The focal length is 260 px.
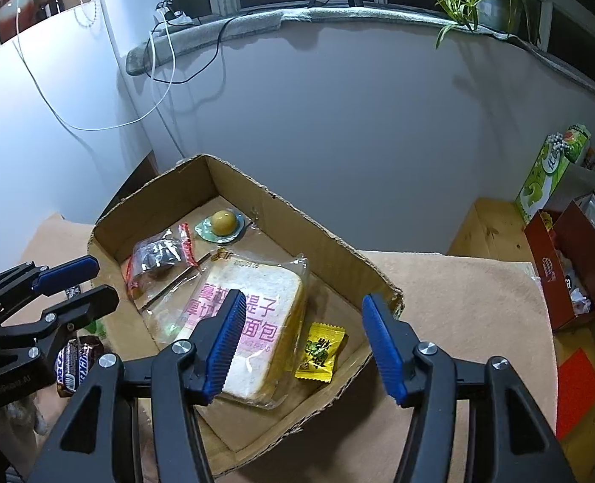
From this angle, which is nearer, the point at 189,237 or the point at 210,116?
the point at 189,237

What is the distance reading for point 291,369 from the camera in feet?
0.567

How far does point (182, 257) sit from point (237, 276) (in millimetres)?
80

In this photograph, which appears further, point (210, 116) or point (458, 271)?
point (210, 116)

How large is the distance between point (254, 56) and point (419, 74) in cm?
34.2

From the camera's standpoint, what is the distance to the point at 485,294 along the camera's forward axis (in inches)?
7.83

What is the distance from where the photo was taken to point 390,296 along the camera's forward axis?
156 mm

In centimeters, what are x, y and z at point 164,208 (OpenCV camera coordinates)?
(-15.4, -3.7, 27.4)

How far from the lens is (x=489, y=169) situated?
1.723 ft

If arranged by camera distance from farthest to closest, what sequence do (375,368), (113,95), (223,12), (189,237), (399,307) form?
1. (223,12)
2. (113,95)
3. (189,237)
4. (375,368)
5. (399,307)

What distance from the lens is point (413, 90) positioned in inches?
17.03

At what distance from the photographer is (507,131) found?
1.405ft

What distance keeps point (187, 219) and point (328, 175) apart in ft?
1.457

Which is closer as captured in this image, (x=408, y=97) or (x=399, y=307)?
(x=399, y=307)

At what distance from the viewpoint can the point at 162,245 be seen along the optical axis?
23.1 cm

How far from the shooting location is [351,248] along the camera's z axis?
0.174 m

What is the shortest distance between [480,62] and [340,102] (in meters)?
0.326

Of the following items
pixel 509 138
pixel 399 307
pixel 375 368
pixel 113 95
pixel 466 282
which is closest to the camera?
pixel 399 307

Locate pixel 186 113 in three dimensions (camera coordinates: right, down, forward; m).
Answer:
(-0.289, -0.329, 0.575)

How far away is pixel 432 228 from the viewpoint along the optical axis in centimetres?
73.0

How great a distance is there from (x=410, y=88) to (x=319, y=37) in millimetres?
212

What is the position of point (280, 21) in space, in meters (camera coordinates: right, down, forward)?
(-0.034, -0.410, 0.362)

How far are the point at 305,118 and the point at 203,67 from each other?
27.0 cm
